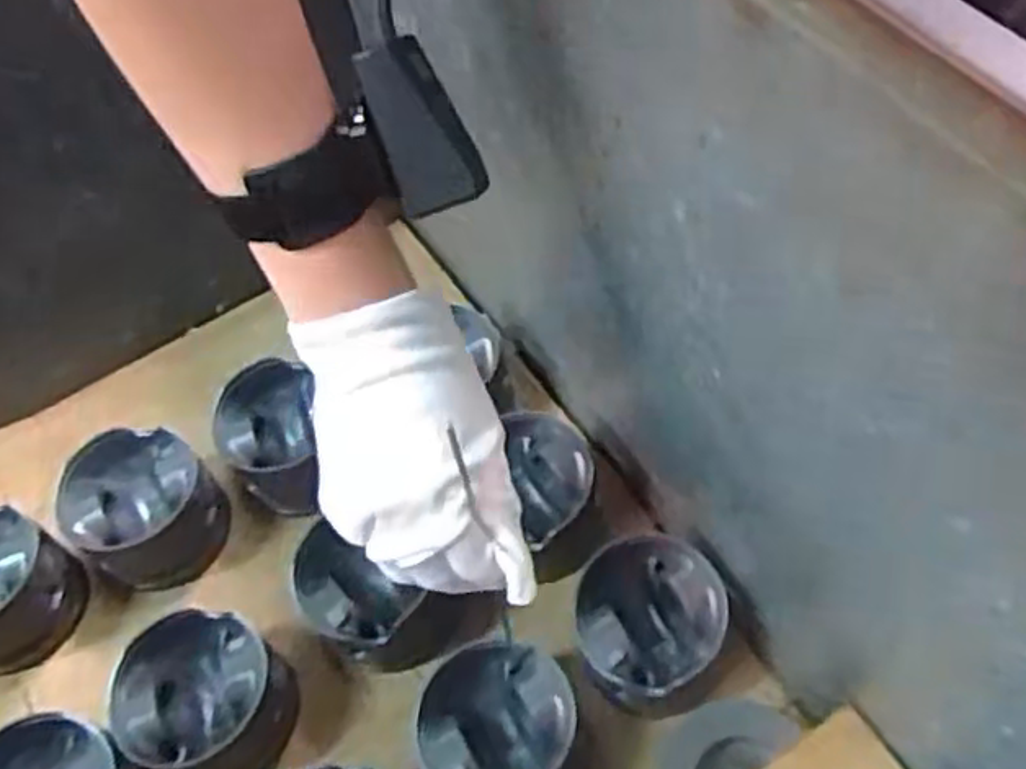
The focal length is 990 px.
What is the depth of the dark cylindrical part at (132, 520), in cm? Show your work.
Opposite edges: (54, 509), (231, 509)
Actual size ≈ 11.9 cm
Size in the image = 231 - 54 = 177 px
Depth = focal length · actual size / size in the image = 990 · 11.9 / 177 = 66.6 cm
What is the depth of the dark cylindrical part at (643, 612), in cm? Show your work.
Opposite edges: (652, 532), (652, 714)
Actual size ≈ 11.1 cm
Size in the image = 714 - 532 = 182 px
Depth = focal length · actual size / size in the image = 990 · 11.1 / 182 = 60.4 cm
